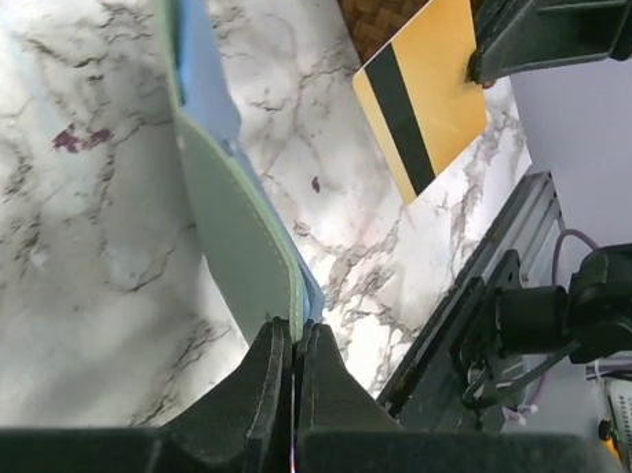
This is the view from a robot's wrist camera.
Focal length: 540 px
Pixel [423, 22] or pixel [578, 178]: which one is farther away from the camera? Pixel [578, 178].
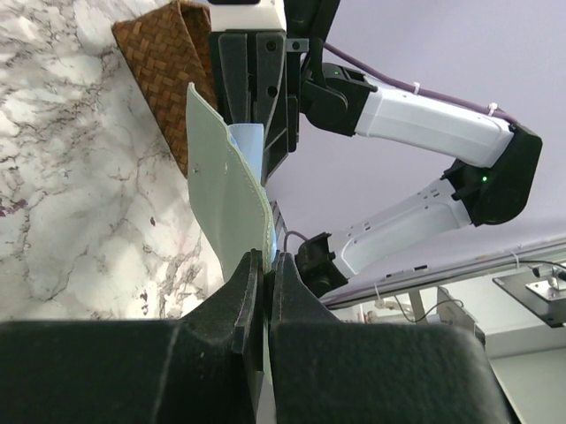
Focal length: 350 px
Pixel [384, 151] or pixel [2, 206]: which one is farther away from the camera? Pixel [384, 151].
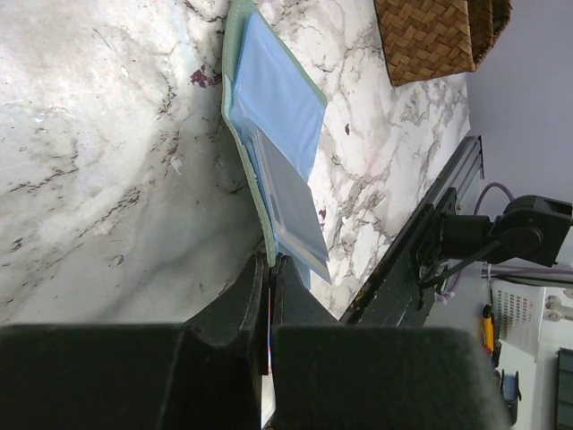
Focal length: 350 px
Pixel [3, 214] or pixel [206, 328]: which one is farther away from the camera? Pixel [3, 214].
